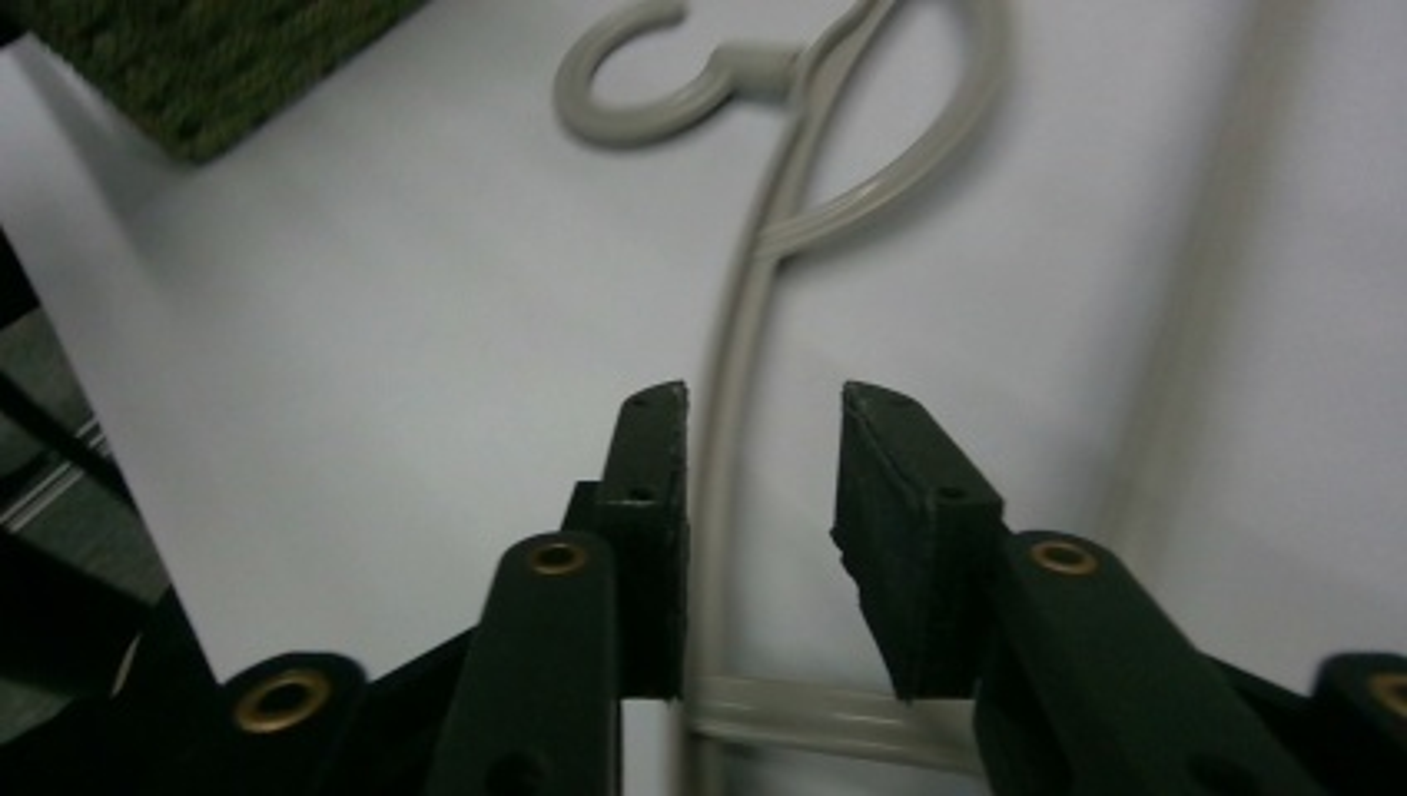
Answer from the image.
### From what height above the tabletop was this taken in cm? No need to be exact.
14

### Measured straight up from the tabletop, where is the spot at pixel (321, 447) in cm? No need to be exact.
0

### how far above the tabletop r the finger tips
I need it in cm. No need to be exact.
4

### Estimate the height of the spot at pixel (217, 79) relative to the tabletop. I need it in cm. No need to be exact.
2

